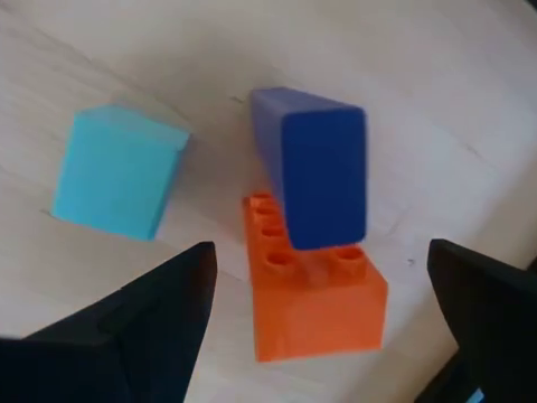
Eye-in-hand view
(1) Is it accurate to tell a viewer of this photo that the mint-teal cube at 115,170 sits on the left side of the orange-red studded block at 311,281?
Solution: yes
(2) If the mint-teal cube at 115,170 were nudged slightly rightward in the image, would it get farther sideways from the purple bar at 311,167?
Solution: no
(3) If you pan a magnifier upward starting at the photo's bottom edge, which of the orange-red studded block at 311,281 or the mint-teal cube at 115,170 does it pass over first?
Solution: the orange-red studded block
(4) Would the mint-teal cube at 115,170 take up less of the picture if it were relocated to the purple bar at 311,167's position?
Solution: no
